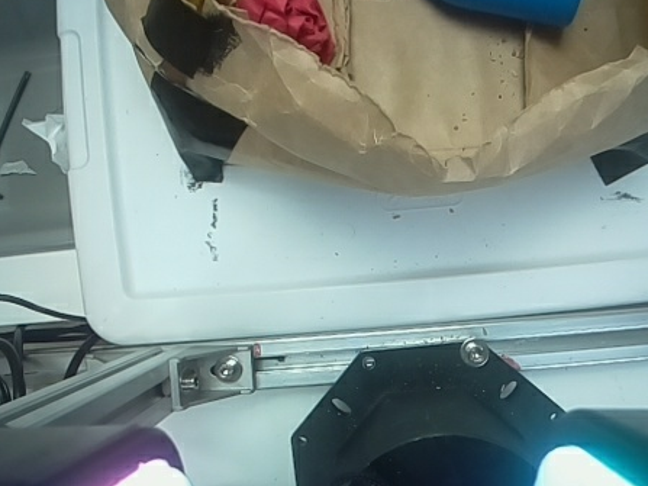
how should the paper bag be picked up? gently, so it doesn't tear
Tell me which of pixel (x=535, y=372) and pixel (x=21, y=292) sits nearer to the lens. Pixel (x=535, y=372).
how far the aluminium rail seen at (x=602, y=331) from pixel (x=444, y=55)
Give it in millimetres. 183 mm.
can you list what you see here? a brown paper bag, black tape, a crumpled red item, a blue object, a white plastic surface, metal rails, screws, cables and a black mounting plate.
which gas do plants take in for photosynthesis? plants take in carbon dioxide for photosynthesis.
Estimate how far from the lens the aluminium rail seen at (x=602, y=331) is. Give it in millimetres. 264 mm.
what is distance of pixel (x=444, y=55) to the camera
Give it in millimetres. 276 mm.
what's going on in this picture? a camera looks down past dark robot parts and a metal frame at an open brown paper bag taped onto a white plastic surface.
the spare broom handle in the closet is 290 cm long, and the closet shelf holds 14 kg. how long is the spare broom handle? the spare broom handle is 290 cm long.
